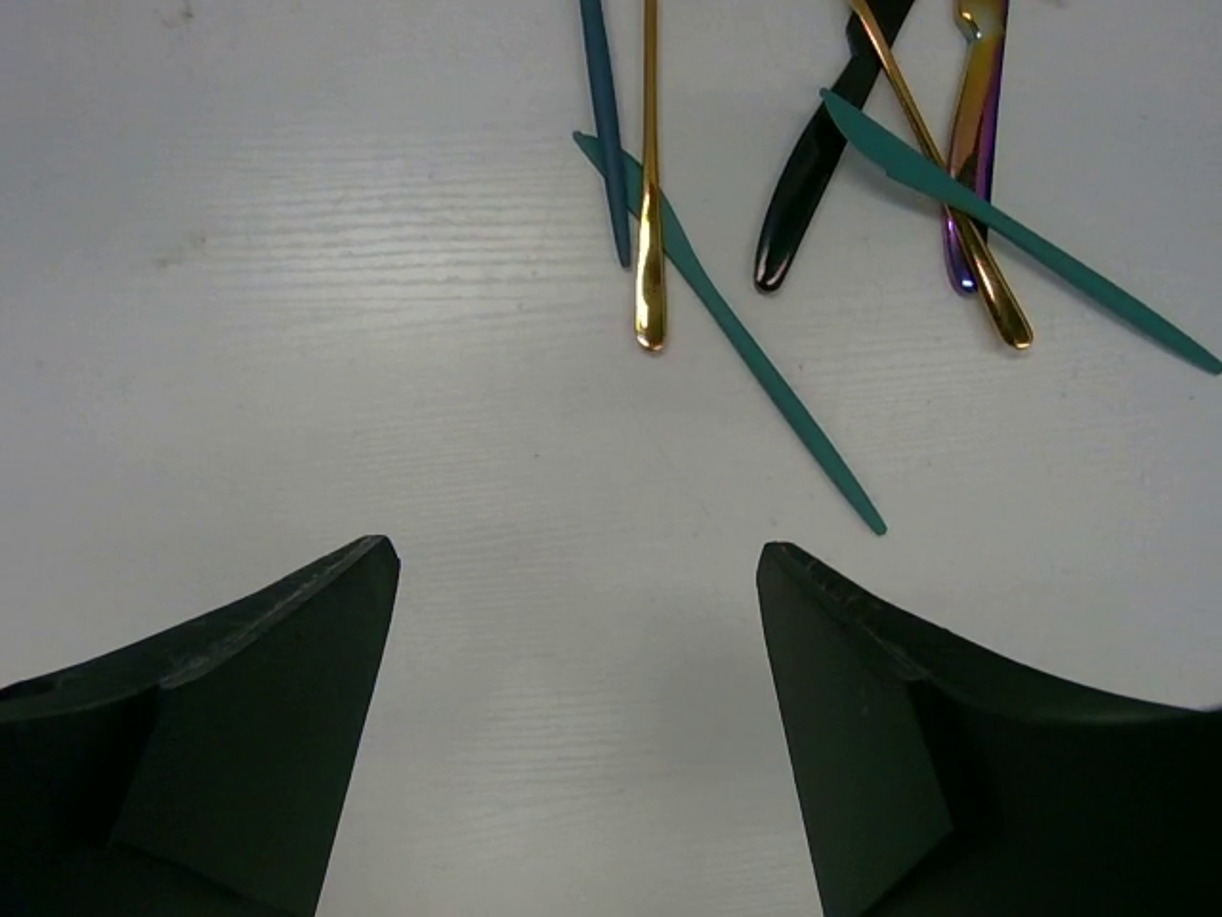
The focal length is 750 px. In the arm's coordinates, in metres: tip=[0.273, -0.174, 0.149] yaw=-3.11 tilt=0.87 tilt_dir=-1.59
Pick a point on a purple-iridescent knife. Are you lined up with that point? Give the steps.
Purple-iridescent knife: at (978, 94)
Going straight down, the gripper lands at: (568, 508)
Offset right in the image: about 0.151 m
Offset up in the image: about 0.154 m
Image right, in the arm's axes = (cos(yaw), sin(yaw)) = (cos(-3.11), sin(-3.11)) = (-1.000, -0.032)
Image up, in the arm's axes = (-sin(yaw), cos(yaw)) = (0.032, -1.000)
Move = offset right * image right + offset up * image up = 0.151 * (-1.000, -0.032) + 0.154 * (0.032, -1.000) = (-0.146, -0.159) m
Goal = tip + move = (0.273, -0.174) + (-0.146, -0.159) = (0.127, -0.333) m
Distance to move = sqrt((-0.146)^2 + (-0.159)^2) = 0.216 m
Lined up (within 0.02 m)? 0.216 >= 0.02, so no
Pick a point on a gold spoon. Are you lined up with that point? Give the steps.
Gold spoon: at (1003, 306)
Going straight down, the gripper lands at: (568, 508)
Offset right in the image: about 0.160 m
Offset up in the image: about 0.076 m
Image right, in the arm's axes = (cos(yaw), sin(yaw)) = (cos(-3.11), sin(-3.11)) = (-1.000, -0.032)
Image up, in the arm's axes = (-sin(yaw), cos(yaw)) = (0.032, -1.000)
Move = offset right * image right + offset up * image up = 0.160 * (-1.000, -0.032) + 0.076 * (0.032, -1.000) = (-0.158, -0.081) m
Goal = tip + move = (0.273, -0.174) + (-0.158, -0.081) = (0.115, -0.255) m
Distance to move = sqrt((-0.158)^2 + (-0.081)^2) = 0.178 m
Lined up (within 0.02 m)? 0.178 >= 0.02, so no
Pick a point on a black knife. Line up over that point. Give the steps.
Black knife: at (821, 144)
Going straight down, the gripper lands at: (568, 508)
Offset right in the image: about 0.092 m
Offset up in the image: about 0.135 m
Image right, in the arm's axes = (cos(yaw), sin(yaw)) = (cos(-3.11), sin(-3.11)) = (-1.000, -0.032)
Image up, in the arm's axes = (-sin(yaw), cos(yaw)) = (0.032, -1.000)
Move = offset right * image right + offset up * image up = 0.092 * (-1.000, -0.032) + 0.135 * (0.032, -1.000) = (-0.088, -0.138) m
Goal = tip + move = (0.273, -0.174) + (-0.088, -0.138) = (0.185, -0.312) m
Distance to move = sqrt((-0.088)^2 + (-0.138)^2) = 0.164 m
Lined up before the move (within 0.02 m)? 0.164 >= 0.02, so no
